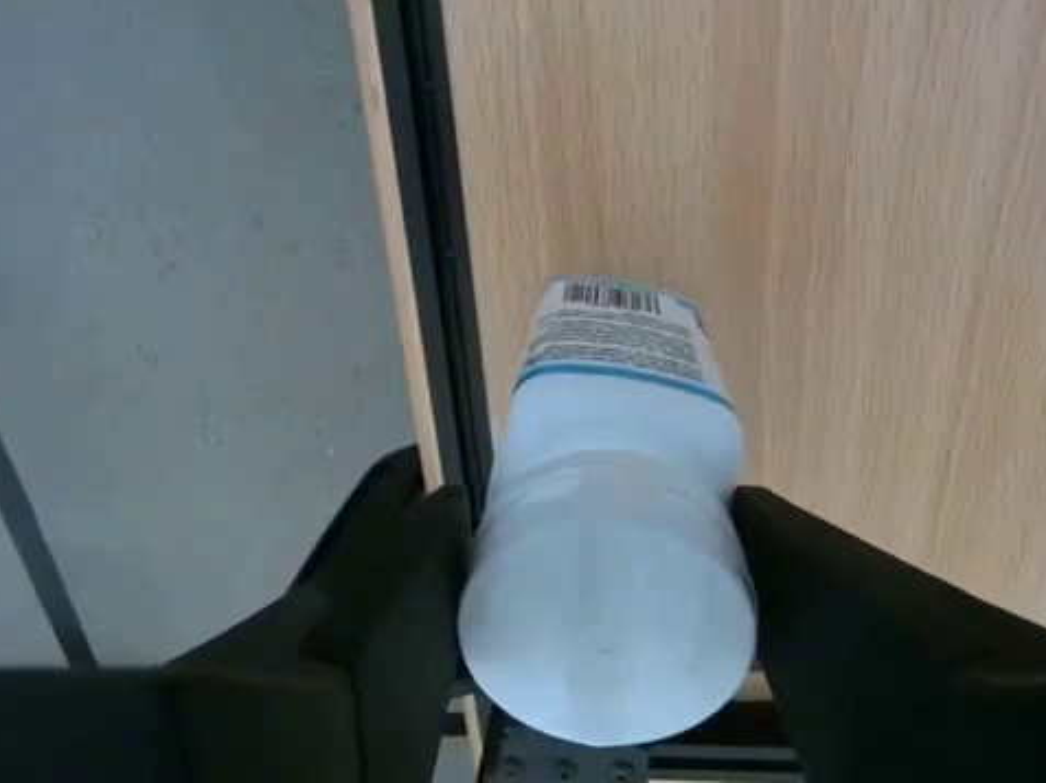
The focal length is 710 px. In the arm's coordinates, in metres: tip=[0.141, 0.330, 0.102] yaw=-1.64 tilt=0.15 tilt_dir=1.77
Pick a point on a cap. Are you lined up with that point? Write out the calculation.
Cap: at (597, 468)
Where the gripper would land: (615, 518)
Gap right in the picture ≈ -0.002 m
Gap up in the picture ≈ 0.015 m
Picture right, in the arm's axes = (cos(yaw), sin(yaw)) = (cos(-1.64), sin(-1.64)) = (-0.069, -0.998)
Picture up, in the arm's axes = (-sin(yaw), cos(yaw)) = (0.998, -0.069)
Move = gap right × picture right + gap up × picture up = -0.002 × (-0.069, -0.998) + 0.015 × (0.998, -0.069) = (0.015, 0.001) m
New position = tip + move = (0.141, 0.330) + (0.015, 0.001) = (0.156, 0.331) m
Distance to move = √(0.015² + 0.001²) = 0.015 m
Lined up (within 0.02 m)? 0.015 < 0.02, so yes
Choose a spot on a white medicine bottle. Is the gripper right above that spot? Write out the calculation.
White medicine bottle: at (606, 540)
Where the gripper would land: (615, 518)
Gap right in the picture ≈ 0.000 m
Gap up in the picture ≈ 0.011 m, after correcting for the viewing angle (in raw pixels, the point is below the landing spot)
Picture right, in the arm's axes = (cos(yaw), sin(yaw)) = (cos(-1.64), sin(-1.64)) = (-0.069, -0.998)
Picture up, in the arm's axes = (-sin(yaw), cos(yaw)) = (0.998, -0.069)
Move = gap right × picture right + gap up × picture up = 0.000 × (-0.069, -0.998) + 0.011 × (0.998, -0.069) = (0.011, -0.001) m
New position = tip + move = (0.141, 0.330) + (0.011, -0.001) = (0.152, 0.329) m
Distance to move = √(0.011² + (-0.001)²) = 0.011 m
Lined up (within 0.02 m)? 0.011 < 0.02, so yes
